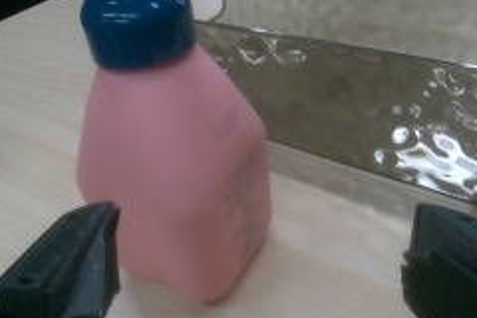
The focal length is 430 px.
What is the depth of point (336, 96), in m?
0.233
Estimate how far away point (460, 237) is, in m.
0.081
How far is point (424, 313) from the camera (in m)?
0.092
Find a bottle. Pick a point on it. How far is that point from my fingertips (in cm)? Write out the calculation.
Where the fingertips would meet: pixel (256, 223), depth: about 11.2 cm
Bottle: pixel (173, 161), depth: about 15.2 cm
Ahead = object depth - fingertip depth = 15.2 - 11.2 = 4.0 cm
Right of the fingertips: about -2.6 cm
Down from the fingertips: about -1.9 cm
Total distance = sqrt(ahead^2 + right^2 + down^2) = sqrt(4.0^2 + (-2.6)^2 + (-1.9)^2) = 5.1 cm
